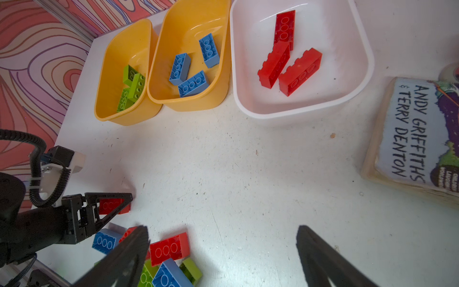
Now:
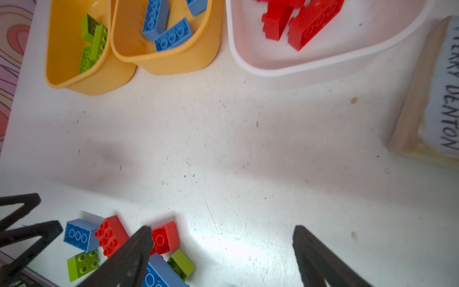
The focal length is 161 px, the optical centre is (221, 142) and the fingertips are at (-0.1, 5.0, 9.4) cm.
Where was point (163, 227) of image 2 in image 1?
[177, 236]
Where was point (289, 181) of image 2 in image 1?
[282, 200]
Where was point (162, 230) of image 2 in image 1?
[176, 239]
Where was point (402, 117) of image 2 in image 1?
[368, 150]
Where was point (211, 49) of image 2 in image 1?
[221, 93]
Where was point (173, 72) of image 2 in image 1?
[192, 110]
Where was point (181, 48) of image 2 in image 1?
[199, 95]
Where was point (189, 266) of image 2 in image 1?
[197, 273]
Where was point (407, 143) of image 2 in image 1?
[370, 171]
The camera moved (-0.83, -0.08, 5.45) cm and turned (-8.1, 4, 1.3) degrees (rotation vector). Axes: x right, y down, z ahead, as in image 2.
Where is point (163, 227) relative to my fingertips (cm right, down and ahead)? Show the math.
In image 1: (177, 236)
Lens distortion: small
Corrected for the turn = (177, 236) rotated by (8.1, -4, -1.3) degrees = (170, 210)
Disparity in y = 210 − 227 = -17 px
Pixels from centre = 210 − 142 = 68 px
Depth = (focal length × move down − pixels from centre × move ahead) / disparity = (161 × (-0.08) − 68 × 5.45) / (-17) = (-12.88 − 370.6) / (-17) = -383.48 / (-17) = 22.6 cm
Right of the camera ≈ -8.0 cm
Down from the camera ≈ 11.2 cm
From the fingertips = (right, down, depth) − fingertips = (-8.0, 11.2, 22.6) − (-0.1, 5.0, 9.4) = (-7.9, 6.2, 13.2) cm
Between the fingers? no
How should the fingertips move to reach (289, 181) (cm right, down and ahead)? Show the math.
In image 1: (282, 200)
Lens distortion: small
Corrected for the turn = (282, 200) rotated by (8.1, -4, -1.3) degrees = (268, 173)
Disparity in x = 268 − 289 = -21 px
Pixels from centre = 268 − 221 = 47 px
Depth = (focal length × move right − pixels from centre × move ahead) / disparity = (161 × (-0.83) − 47 × 5.45) / (-21) = (-133.63 − 256.15) / (-21) = -389.78 / (-21) = 18.6 cm
Right of the camera ≈ 8.0 cm
Down from the camera ≈ 4.3 cm
From the fingertips = (right, down, depth) − fingertips = (8.0, 4.3, 18.6) − (-0.1, 5.0, 9.4) = (8.1, -0.7, 9.2) cm
Between the fingers? no
